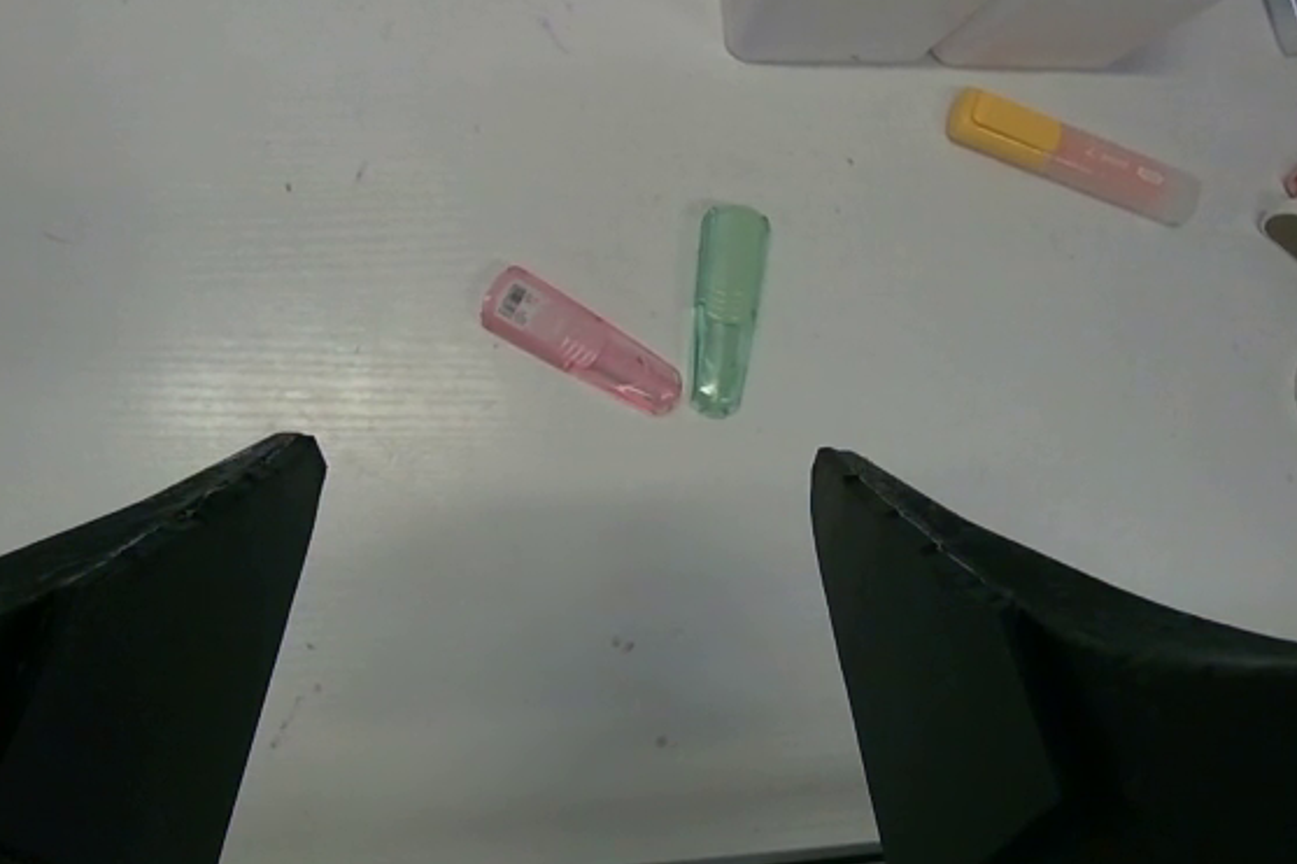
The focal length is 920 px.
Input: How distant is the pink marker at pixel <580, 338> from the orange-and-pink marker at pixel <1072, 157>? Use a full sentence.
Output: The actual distance between the orange-and-pink marker at pixel <1072, 157> and the pink marker at pixel <580, 338> is close to 22.9 centimeters.
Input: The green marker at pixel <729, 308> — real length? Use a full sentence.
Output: At full length, the green marker at pixel <729, 308> measures close to 8.6 centimeters.
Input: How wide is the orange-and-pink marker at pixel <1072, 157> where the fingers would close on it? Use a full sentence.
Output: In reality, the orange-and-pink marker at pixel <1072, 157> is 2.3 centimeters wide.
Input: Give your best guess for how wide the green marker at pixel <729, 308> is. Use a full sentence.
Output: Edge to edge, the green marker at pixel <729, 308> spans 2.5 centimeters.
